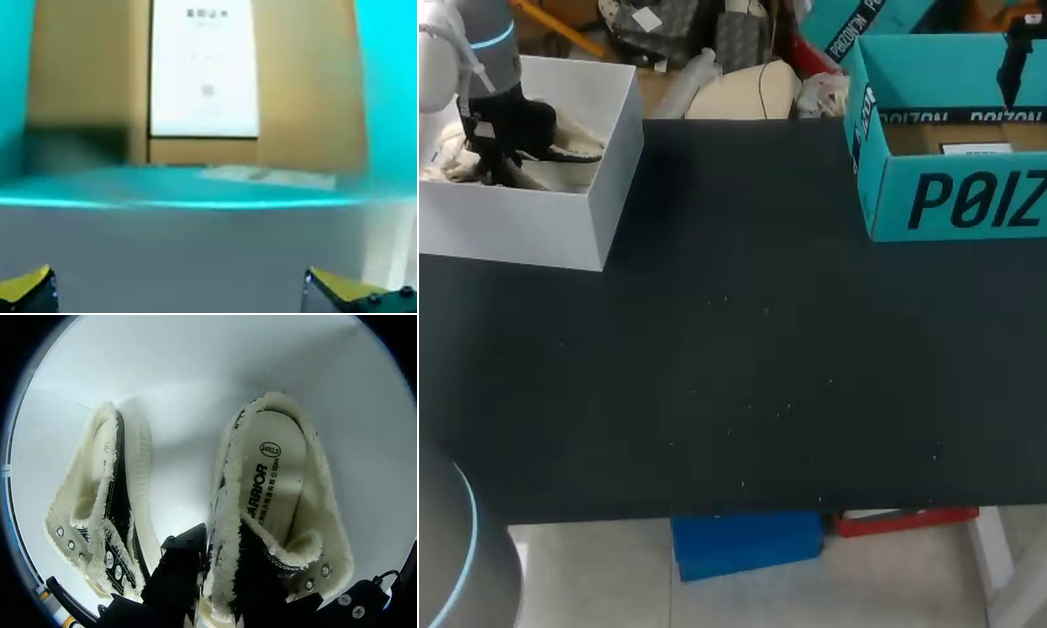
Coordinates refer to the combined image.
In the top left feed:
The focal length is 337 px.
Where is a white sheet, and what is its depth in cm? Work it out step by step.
Location: (201, 65)
Edges: (151, 64), (256, 64)
Size in pixels = 256 - 151 = 105 px
Real size ~ 11.2 cm
Depth = focal length * real size / size in pixels = 337 * 11.2 / 105 = 35.9 cm
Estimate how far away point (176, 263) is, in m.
0.350
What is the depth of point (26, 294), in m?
0.089
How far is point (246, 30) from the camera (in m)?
0.346
